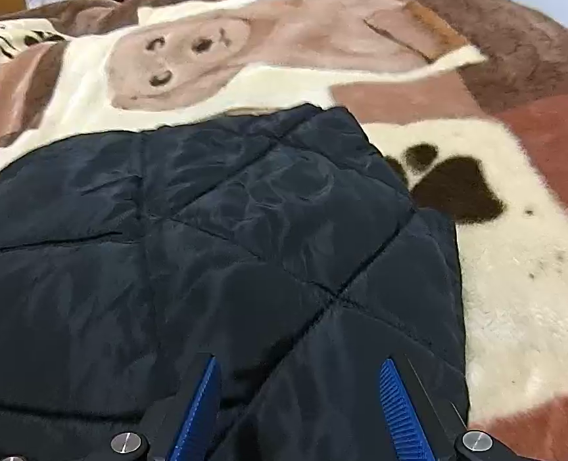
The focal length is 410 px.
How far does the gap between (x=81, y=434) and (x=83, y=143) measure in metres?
0.200

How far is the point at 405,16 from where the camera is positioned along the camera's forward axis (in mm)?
586

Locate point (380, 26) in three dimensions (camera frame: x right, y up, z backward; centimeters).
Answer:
(15.1, 33.1, -57.6)

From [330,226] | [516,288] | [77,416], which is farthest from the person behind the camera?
[516,288]

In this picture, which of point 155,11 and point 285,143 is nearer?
point 285,143

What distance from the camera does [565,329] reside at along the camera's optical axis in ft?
0.631

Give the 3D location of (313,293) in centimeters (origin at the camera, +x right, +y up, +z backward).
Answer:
(1.2, -2.6, -16.3)

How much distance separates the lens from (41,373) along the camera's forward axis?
0.136 m

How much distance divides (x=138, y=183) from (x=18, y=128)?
507 millimetres

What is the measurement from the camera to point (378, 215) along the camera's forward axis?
0.195m

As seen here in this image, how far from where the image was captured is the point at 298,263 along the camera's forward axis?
171 mm

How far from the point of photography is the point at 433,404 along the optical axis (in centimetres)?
8.5

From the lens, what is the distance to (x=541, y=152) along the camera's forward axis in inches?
10.87

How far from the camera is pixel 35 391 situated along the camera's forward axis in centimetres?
13.2

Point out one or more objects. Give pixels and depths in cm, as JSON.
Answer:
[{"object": "black quilted jacket", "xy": [103, 270], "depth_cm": 16.6}]

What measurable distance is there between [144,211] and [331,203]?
0.092m

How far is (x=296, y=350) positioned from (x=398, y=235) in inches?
3.10

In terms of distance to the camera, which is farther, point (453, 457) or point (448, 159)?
point (448, 159)
